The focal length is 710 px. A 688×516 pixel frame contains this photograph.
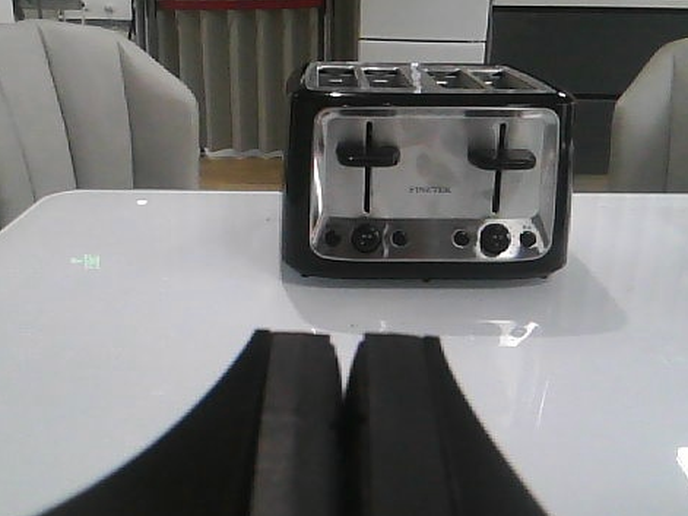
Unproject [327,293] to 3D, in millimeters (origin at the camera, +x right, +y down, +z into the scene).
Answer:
(-15, 32, 655)

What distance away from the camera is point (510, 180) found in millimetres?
633

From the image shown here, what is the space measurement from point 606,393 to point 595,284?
0.652ft

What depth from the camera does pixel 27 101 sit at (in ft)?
4.71

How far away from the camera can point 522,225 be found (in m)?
0.65

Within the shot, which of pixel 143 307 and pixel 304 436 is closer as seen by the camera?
pixel 304 436

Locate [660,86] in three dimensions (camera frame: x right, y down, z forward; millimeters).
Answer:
(746, -402, 1675)

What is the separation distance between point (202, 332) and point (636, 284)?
0.40m

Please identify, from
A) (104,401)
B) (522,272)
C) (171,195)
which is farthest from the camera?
(171,195)

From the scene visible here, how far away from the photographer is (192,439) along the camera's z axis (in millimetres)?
86

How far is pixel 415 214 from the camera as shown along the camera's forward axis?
2.118ft

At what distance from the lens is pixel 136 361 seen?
536 millimetres

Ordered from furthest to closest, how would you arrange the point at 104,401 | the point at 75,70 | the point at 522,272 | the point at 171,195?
the point at 75,70 > the point at 171,195 > the point at 522,272 > the point at 104,401

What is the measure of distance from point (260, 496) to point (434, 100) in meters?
0.56

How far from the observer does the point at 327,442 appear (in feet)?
0.30

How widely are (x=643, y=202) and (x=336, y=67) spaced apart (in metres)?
0.44

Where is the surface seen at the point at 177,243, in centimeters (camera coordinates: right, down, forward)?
(-18.0, -1.6, 77.6)

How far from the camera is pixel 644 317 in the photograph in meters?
0.61

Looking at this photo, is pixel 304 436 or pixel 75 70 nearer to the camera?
pixel 304 436

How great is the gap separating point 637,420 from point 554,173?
0.24 m

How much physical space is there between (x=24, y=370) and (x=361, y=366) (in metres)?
0.48

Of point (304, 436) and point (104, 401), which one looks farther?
point (104, 401)

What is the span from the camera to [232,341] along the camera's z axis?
0.57 metres
